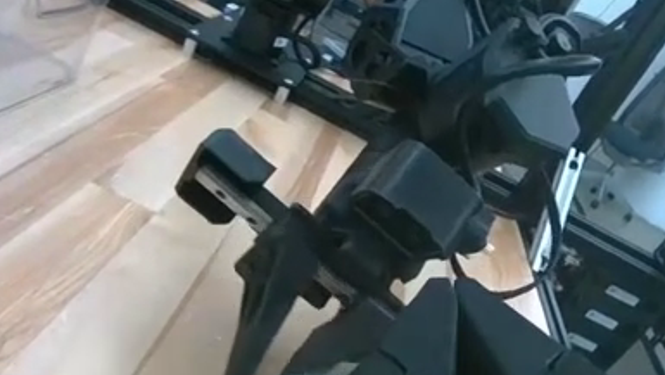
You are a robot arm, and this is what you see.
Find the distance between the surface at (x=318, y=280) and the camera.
Depth: 28.8 centimetres.
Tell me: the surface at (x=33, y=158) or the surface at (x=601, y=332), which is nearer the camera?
The surface at (x=33, y=158) sits closer.
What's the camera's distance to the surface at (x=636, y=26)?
Close to 54.5 centimetres.
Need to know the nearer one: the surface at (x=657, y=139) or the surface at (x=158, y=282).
The surface at (x=158, y=282), I think.
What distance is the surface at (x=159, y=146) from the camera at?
I'd say 44.2 centimetres.
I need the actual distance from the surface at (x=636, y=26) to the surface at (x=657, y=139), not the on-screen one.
Around 342.7 centimetres, point to point.
